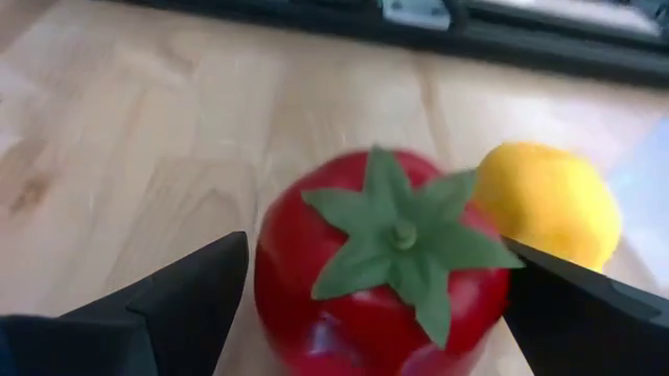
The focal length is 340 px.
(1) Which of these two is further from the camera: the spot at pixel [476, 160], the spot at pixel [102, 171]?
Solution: the spot at pixel [476, 160]
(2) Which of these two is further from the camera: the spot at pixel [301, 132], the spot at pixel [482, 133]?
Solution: the spot at pixel [482, 133]
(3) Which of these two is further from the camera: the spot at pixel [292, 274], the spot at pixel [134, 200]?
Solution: the spot at pixel [134, 200]
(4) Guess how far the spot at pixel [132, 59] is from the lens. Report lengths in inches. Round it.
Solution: 7 in
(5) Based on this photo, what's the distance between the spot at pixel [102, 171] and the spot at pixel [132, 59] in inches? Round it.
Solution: 3 in
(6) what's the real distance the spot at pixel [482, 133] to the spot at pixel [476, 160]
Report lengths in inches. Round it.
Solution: 1 in
